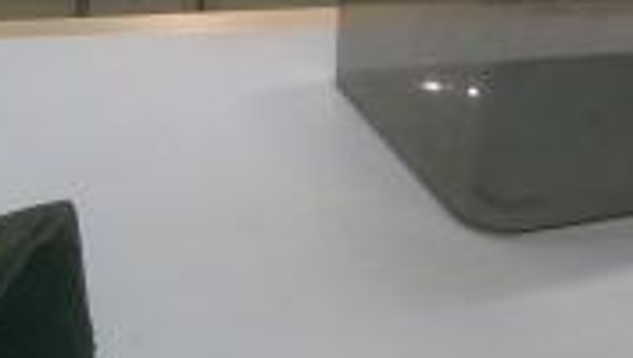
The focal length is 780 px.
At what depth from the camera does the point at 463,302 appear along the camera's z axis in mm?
250

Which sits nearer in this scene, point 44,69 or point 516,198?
point 516,198

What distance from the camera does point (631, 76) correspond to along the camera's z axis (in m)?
0.26

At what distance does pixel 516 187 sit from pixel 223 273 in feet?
0.35

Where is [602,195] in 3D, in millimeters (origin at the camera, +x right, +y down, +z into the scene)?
(108, 6, 287)

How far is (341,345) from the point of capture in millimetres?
229

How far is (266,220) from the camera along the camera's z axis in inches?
11.25

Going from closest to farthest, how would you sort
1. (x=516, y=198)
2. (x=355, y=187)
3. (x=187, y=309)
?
(x=187, y=309), (x=516, y=198), (x=355, y=187)

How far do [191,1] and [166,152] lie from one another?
1.32 meters

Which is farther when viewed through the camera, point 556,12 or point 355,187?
point 355,187

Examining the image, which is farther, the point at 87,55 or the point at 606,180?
the point at 87,55

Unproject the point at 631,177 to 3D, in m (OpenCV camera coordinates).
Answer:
(0.120, -0.001, 0.287)

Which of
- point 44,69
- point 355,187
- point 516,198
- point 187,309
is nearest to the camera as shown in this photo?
point 187,309

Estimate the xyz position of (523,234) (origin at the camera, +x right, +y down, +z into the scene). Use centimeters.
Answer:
(7.8, 2.1, 28.6)

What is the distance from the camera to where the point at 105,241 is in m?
0.27

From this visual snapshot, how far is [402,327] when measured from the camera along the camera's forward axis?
0.24 m

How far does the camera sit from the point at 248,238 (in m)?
0.28

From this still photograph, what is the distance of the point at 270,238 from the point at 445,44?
3.71 inches

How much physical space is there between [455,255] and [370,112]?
0.11m

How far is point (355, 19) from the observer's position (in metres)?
0.36

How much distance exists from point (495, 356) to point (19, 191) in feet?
0.60

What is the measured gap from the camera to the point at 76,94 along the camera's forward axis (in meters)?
0.37

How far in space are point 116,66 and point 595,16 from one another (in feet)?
0.81
